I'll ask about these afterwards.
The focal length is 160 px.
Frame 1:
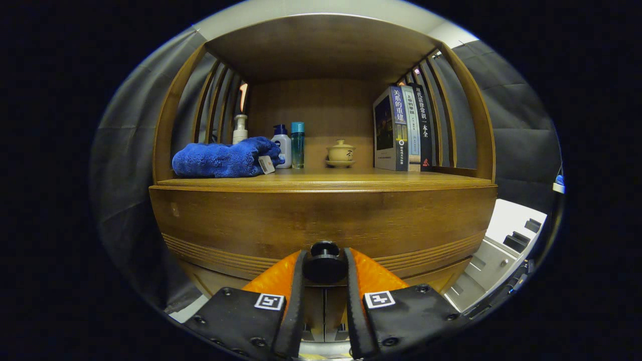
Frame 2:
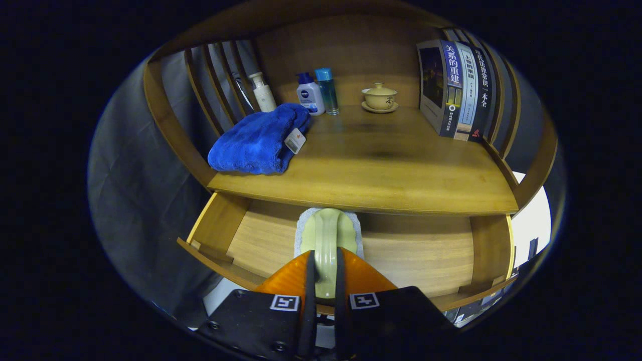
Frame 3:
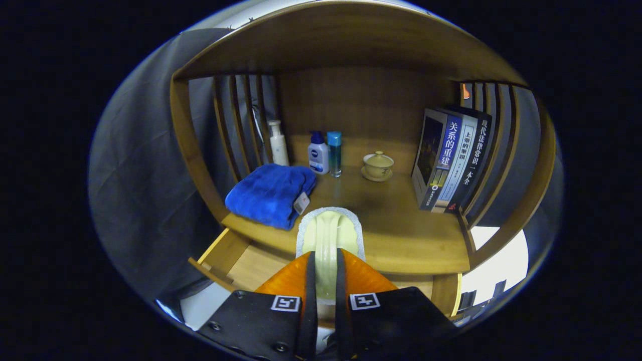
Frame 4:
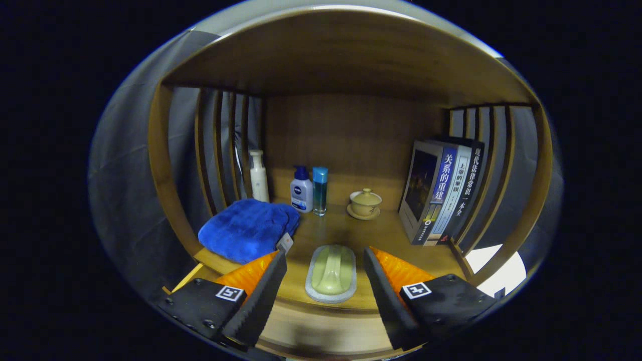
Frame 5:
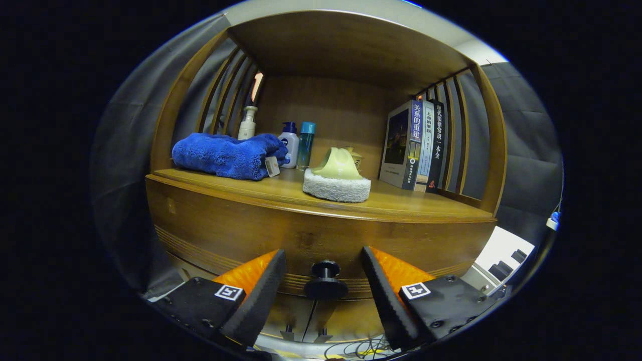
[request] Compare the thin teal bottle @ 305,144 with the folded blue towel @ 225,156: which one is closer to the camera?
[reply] the folded blue towel
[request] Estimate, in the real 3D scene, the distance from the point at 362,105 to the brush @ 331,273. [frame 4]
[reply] approximately 441 millimetres
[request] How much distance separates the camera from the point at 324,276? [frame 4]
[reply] approximately 193 millimetres
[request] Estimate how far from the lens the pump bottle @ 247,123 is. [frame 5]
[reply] approximately 389 millimetres
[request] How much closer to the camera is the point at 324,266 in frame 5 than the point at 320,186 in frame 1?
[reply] 35 millimetres
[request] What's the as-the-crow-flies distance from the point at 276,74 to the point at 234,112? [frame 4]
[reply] approximately 151 millimetres
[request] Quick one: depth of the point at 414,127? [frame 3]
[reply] approximately 384 millimetres
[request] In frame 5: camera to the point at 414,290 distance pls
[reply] approximately 60 millimetres
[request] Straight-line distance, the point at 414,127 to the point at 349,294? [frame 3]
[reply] approximately 470 millimetres
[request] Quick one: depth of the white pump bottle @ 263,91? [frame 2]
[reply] approximately 336 millimetres
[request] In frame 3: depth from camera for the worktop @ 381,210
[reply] approximately 347 millimetres
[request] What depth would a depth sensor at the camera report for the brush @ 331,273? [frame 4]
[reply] approximately 193 millimetres
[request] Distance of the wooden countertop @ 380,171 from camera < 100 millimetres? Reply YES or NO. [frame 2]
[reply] NO
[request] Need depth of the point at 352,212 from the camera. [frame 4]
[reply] approximately 431 millimetres
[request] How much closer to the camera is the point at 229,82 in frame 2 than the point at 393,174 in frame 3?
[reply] 220 millimetres
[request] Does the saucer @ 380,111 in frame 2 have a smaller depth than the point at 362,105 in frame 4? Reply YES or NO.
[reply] YES
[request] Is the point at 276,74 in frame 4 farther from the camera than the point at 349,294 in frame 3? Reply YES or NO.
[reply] YES
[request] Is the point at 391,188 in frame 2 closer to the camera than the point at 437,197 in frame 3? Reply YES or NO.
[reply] YES
